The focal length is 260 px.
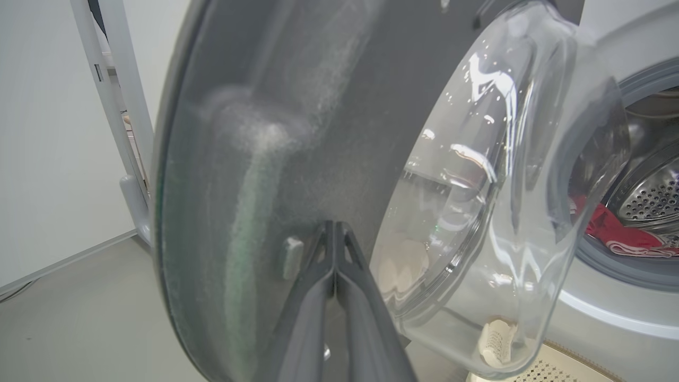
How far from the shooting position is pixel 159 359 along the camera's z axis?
0.475m

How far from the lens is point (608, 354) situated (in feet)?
1.362

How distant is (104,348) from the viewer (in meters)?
0.486

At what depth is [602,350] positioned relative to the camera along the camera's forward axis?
41.8 cm

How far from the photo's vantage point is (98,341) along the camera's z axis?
49.7cm

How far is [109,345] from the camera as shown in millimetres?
491

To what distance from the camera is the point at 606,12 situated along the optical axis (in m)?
0.273

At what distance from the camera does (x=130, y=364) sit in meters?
0.462

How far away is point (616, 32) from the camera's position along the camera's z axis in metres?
0.274
